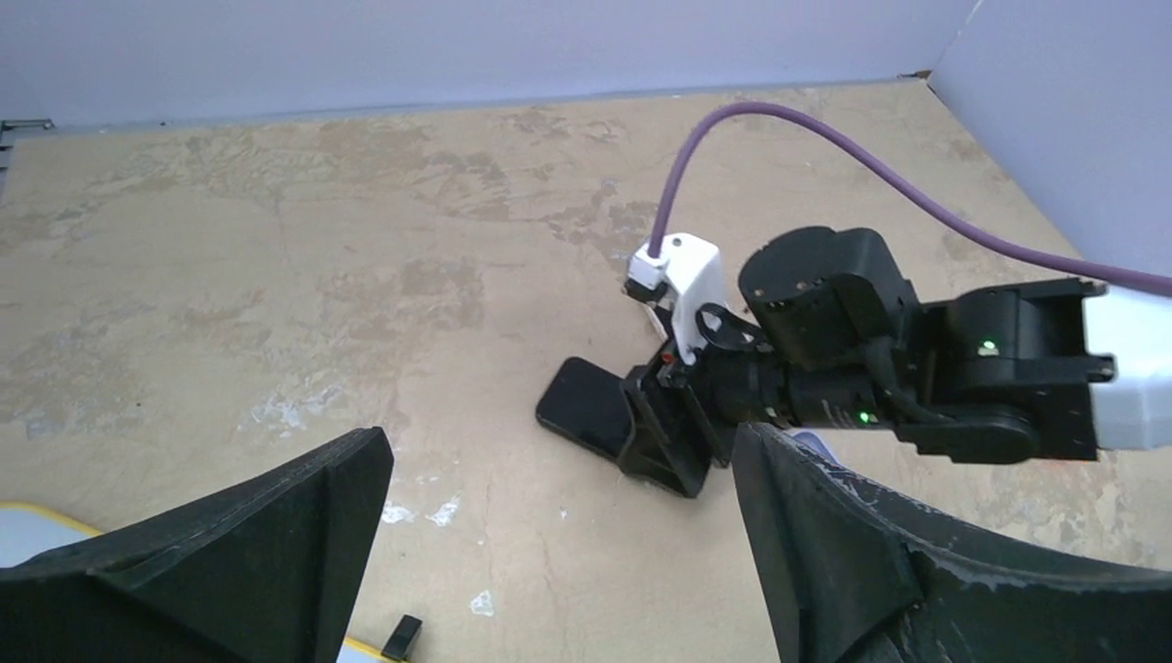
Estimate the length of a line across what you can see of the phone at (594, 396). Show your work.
True span: about 6.7 cm
Opposite edges: (572, 441), (607, 371)
Apparent span = sqrt((607 - 572)^2 + (441 - 371)^2) = 78 px
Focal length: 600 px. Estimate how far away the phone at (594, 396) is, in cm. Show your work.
Distance from the camera = focal length * true span / apparent span = 600 * 6.7 / 78 = 51.5 cm
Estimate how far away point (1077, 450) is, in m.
0.26
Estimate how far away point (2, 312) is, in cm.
46.3
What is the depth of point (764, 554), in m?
0.13
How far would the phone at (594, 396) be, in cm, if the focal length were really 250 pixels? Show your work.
Distance from the camera = focal length * true span / apparent span = 250 * 6.7 / 78 = 21.5 cm
